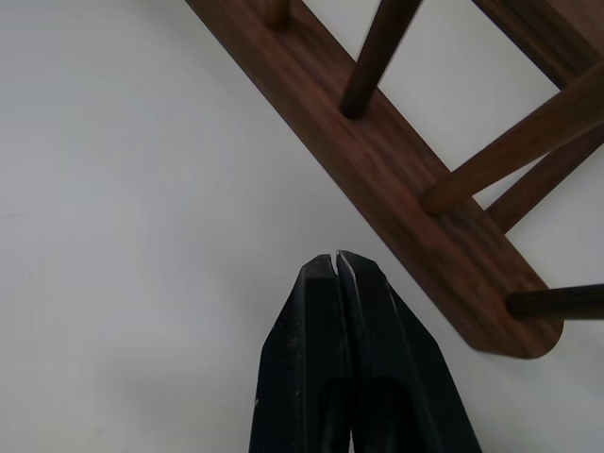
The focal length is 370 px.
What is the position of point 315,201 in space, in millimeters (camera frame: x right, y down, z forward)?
(7, -9, 137)

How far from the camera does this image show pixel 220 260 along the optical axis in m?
0.123

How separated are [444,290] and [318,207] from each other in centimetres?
5.1

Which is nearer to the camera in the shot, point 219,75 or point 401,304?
point 401,304

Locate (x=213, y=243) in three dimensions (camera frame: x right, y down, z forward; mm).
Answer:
(-28, 6, 124)

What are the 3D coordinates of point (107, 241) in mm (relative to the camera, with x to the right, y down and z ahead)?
(-62, 5, 120)

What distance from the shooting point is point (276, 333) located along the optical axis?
68 mm

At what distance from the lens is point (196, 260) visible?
0.122 metres

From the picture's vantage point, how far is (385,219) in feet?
0.419

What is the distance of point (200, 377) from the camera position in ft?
0.369

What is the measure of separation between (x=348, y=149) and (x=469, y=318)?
0.069 m

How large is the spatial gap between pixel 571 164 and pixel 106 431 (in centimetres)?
19.0

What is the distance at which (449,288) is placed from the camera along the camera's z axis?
120mm

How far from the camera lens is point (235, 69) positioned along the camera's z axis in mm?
147

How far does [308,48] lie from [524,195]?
100 mm

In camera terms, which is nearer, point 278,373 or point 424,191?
point 278,373

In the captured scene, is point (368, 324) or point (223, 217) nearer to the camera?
point (368, 324)

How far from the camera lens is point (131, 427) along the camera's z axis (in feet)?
0.349

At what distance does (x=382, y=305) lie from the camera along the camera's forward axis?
0.069m

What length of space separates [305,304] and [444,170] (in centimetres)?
8.6
